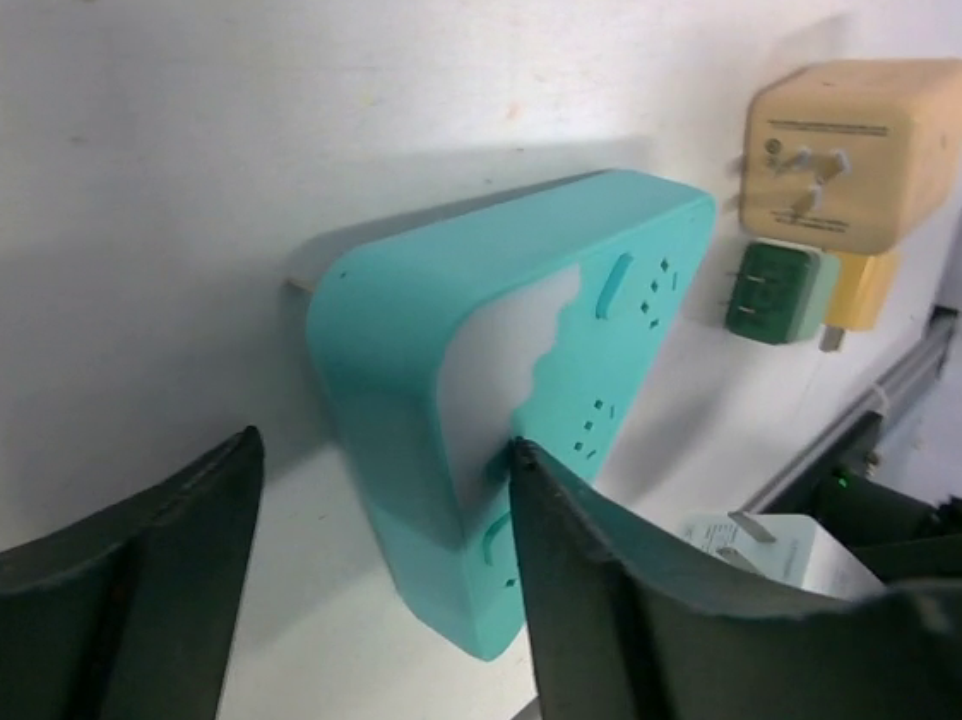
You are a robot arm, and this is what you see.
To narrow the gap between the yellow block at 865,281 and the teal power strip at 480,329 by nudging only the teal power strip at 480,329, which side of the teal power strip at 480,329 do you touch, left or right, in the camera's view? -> left
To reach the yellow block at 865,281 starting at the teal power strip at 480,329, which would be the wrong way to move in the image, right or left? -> left
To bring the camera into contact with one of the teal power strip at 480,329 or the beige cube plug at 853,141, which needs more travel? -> the beige cube plug
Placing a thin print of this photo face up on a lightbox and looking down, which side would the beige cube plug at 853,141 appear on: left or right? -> right
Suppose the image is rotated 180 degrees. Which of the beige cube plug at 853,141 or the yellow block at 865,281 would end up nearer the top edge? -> the yellow block
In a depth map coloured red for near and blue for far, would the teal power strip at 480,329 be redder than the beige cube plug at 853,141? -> yes
